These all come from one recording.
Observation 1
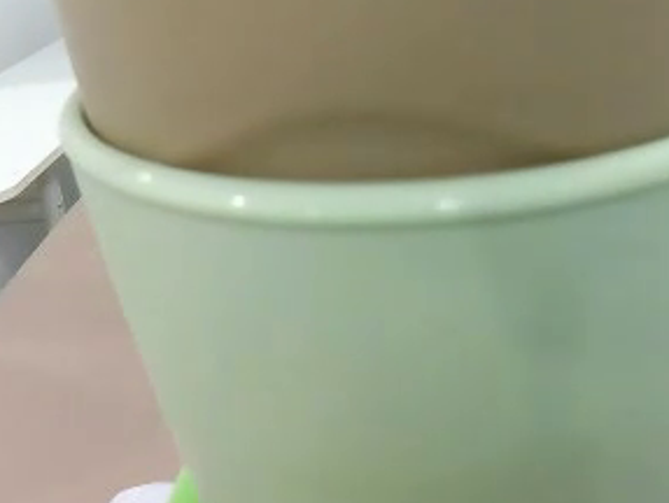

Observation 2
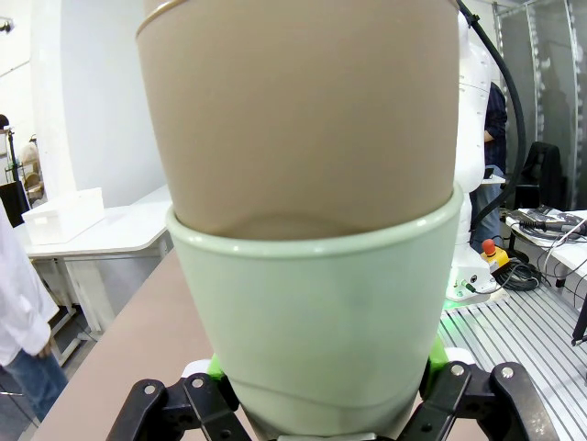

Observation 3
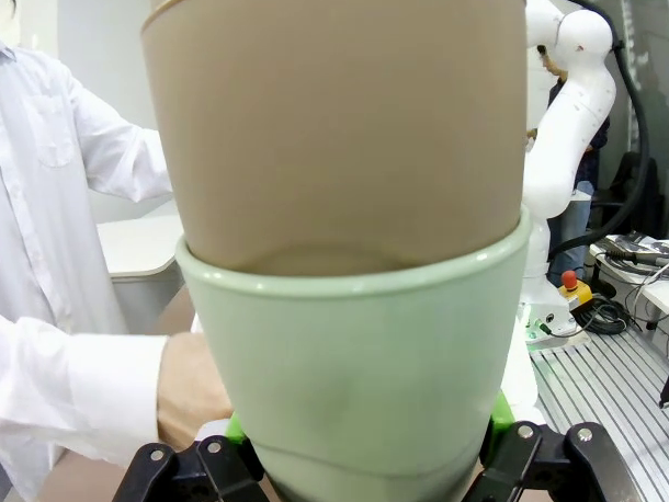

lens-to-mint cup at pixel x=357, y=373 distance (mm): 68
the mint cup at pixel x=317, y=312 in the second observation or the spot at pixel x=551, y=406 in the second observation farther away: spot at pixel x=551, y=406 in the second observation
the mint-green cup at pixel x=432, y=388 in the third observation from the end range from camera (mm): 72
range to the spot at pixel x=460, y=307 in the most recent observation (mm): 67
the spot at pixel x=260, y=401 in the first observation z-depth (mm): 79
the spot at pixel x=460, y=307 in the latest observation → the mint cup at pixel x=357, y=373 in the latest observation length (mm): 22
